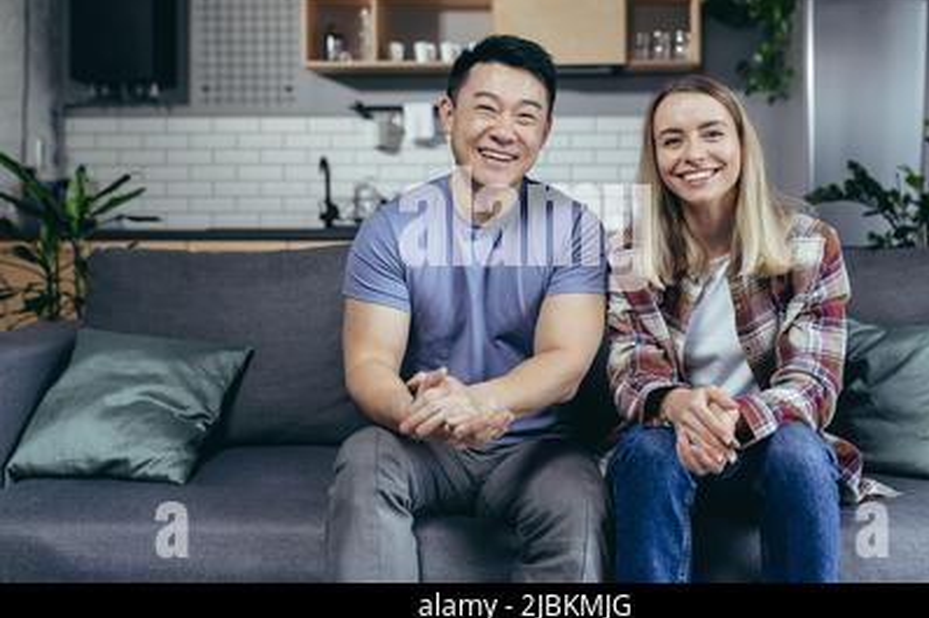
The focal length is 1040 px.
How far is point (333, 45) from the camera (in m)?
4.848
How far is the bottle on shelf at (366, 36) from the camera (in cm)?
491.0
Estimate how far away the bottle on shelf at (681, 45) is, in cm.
478.1
